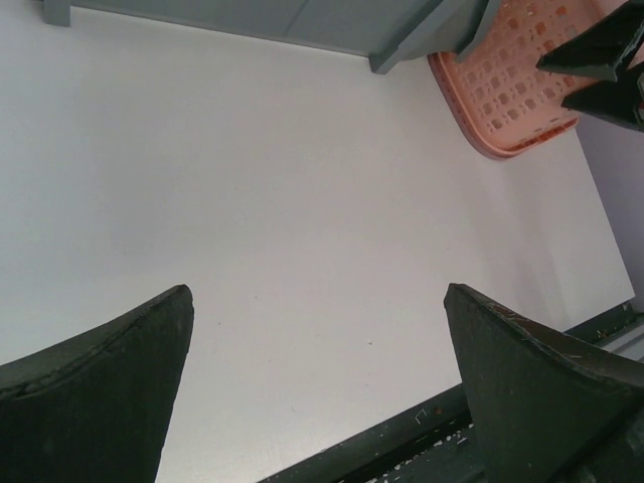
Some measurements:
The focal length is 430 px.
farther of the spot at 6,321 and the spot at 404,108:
spot at 404,108
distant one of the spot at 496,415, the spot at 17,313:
spot at 17,313
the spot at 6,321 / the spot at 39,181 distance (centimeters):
9.7
